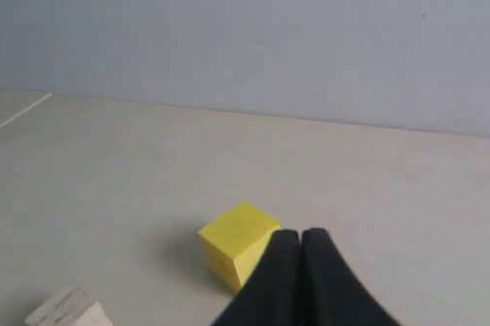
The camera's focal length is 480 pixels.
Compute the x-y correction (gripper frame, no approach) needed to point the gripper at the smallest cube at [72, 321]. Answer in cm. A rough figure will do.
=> Left 20 cm, down 24 cm
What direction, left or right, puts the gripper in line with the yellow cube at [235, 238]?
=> Left
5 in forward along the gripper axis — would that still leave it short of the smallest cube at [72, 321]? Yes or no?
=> Yes
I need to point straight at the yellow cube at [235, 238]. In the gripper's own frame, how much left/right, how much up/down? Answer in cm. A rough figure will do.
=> Left 5 cm, down 19 cm
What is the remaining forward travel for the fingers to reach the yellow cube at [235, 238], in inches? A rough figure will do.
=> Approx. 12 in
